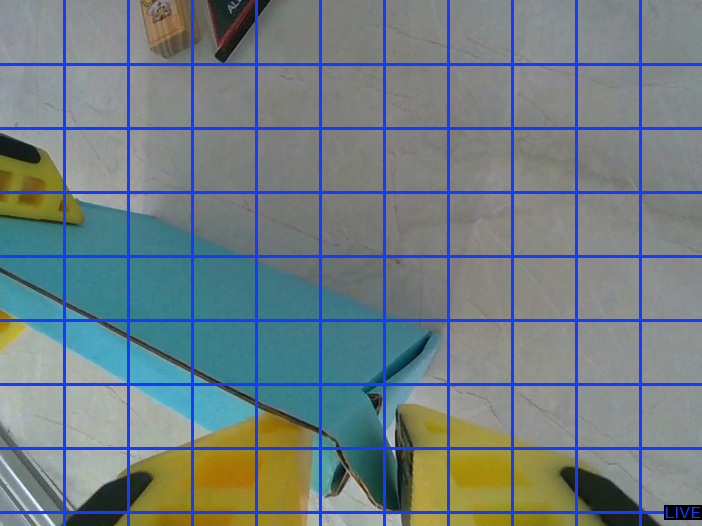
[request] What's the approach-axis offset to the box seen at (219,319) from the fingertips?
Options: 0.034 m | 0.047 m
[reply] 0.034 m
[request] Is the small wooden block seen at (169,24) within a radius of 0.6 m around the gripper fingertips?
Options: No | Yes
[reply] Yes
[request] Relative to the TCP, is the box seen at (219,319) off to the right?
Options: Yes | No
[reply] No
